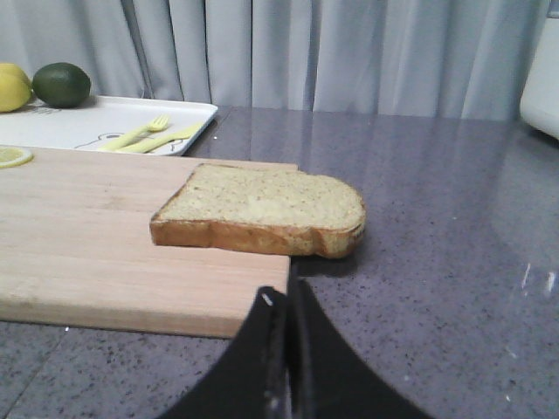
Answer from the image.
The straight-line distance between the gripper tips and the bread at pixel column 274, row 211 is 18.1 cm.
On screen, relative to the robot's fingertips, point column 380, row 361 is lower.
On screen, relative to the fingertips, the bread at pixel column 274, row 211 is higher.
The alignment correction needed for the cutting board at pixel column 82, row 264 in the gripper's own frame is 12.1 cm left and 5.7 cm down.
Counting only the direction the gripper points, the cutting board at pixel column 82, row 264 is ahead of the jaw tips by 13.2 cm.
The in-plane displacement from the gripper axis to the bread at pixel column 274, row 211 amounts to 0.6 cm left and 4.1 cm down.
